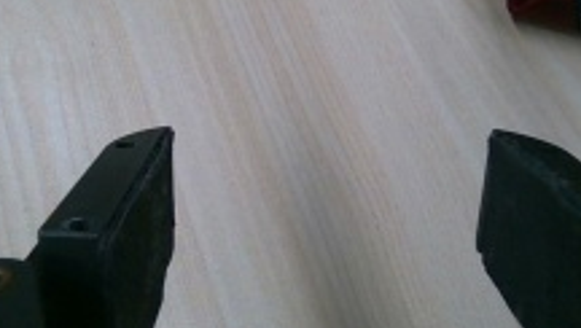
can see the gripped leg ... NO.
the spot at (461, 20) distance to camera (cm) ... 18
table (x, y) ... (415, 36)
